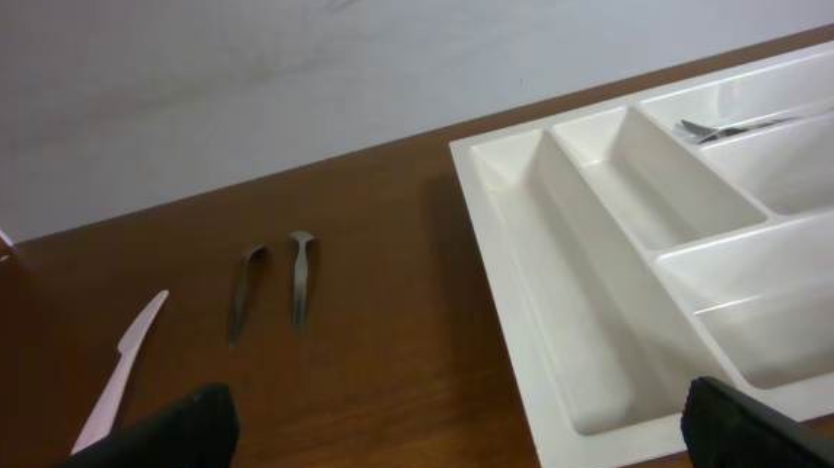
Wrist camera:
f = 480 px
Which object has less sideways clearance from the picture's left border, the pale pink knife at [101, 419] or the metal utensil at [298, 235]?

the pale pink knife

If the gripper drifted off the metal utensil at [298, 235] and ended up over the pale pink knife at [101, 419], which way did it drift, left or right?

left

